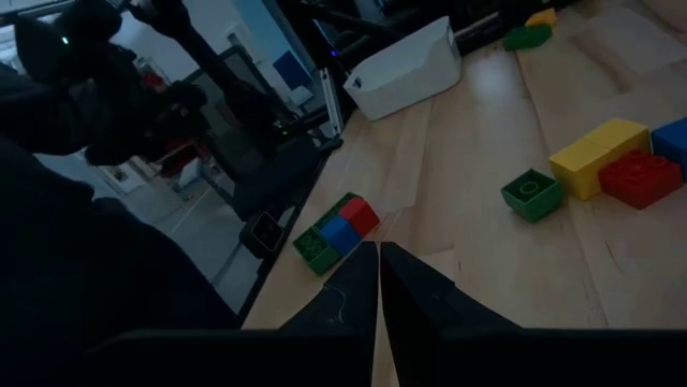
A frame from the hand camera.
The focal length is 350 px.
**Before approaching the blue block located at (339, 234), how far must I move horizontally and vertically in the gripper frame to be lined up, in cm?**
Move 1.9 cm left and 11.6 cm down.

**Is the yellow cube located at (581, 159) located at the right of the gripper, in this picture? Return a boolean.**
True

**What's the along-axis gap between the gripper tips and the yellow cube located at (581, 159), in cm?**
The yellow cube located at (581, 159): 15.6 cm.

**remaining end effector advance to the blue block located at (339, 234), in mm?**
About 241 mm, forward only.

